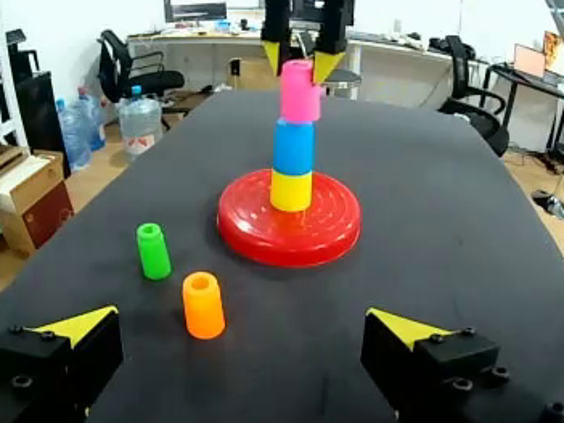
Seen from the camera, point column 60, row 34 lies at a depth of six feet.
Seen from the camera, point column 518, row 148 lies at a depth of nine feet.
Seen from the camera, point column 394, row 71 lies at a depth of nine feet.
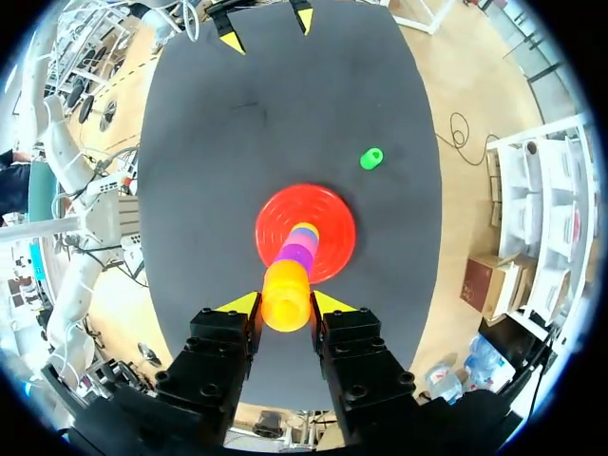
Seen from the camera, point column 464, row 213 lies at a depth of three feet.
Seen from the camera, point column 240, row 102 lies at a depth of one foot.
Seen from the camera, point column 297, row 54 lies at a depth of one foot.
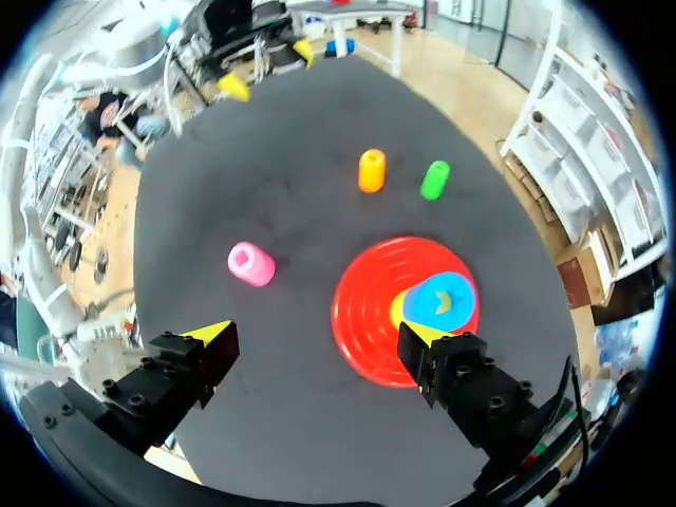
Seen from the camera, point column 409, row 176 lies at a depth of one foot.
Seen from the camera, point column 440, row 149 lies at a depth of one foot.
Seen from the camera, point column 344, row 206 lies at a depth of one foot.
